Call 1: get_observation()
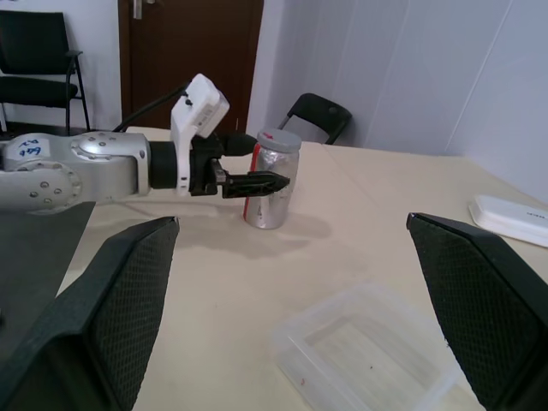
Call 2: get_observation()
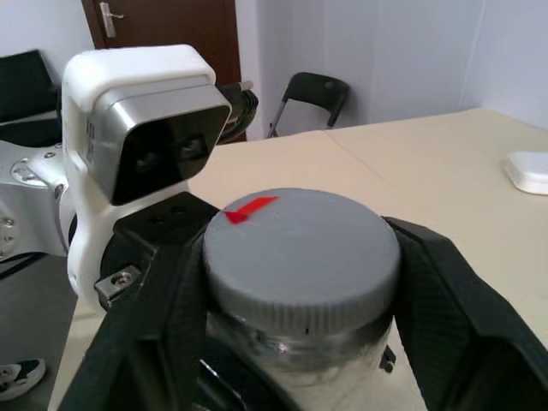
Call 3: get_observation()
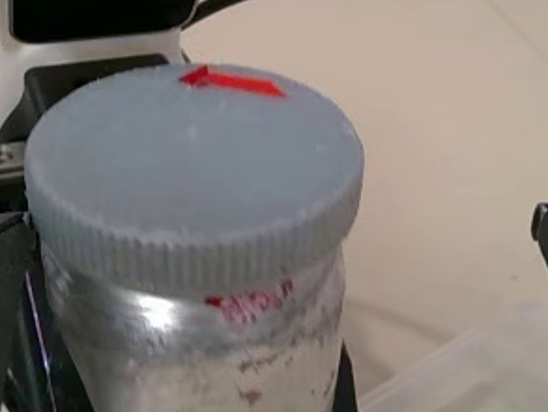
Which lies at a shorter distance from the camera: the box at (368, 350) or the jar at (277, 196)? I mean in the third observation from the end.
the box
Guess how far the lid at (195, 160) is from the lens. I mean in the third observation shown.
9.9 cm
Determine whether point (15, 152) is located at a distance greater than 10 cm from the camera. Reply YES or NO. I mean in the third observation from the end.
YES
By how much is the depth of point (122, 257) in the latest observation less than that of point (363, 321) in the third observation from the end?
20.6 cm
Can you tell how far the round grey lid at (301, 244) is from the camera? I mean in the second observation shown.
8.3 cm
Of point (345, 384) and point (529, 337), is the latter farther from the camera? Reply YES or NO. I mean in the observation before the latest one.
NO
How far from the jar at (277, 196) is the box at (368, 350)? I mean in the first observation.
18.8 cm
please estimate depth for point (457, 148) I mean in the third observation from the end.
82.2 cm
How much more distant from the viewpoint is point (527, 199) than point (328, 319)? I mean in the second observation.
34.1 cm
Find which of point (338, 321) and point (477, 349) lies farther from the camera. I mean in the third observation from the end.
point (338, 321)
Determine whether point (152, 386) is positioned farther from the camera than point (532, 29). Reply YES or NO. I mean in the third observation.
NO
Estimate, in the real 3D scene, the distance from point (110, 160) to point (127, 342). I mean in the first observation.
25.8 cm
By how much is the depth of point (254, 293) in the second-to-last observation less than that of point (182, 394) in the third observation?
2.8 cm
